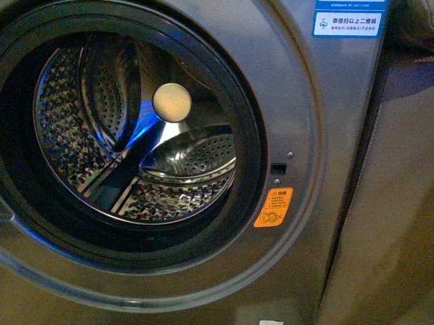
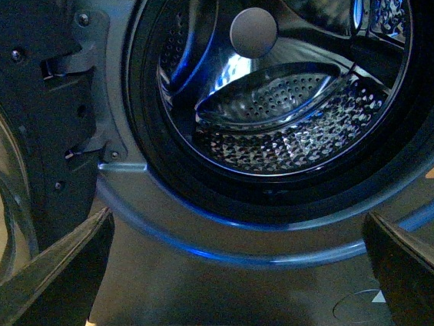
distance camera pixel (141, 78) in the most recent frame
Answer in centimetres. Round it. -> 31
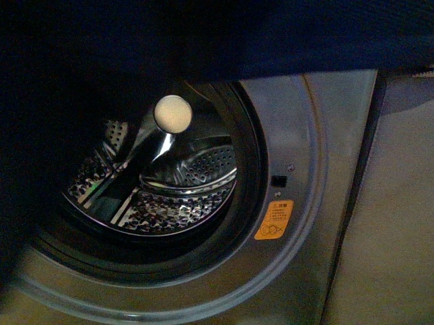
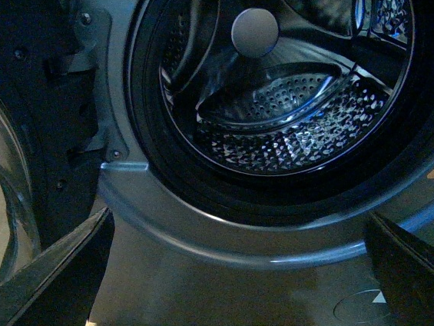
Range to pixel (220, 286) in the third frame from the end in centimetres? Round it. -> 50
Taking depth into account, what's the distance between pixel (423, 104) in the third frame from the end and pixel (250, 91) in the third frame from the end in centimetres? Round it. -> 41
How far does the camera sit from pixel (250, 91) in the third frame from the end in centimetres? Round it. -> 73
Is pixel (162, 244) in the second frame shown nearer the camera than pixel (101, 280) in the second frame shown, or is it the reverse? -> pixel (101, 280) in the second frame shown
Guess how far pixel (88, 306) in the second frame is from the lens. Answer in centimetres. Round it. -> 8
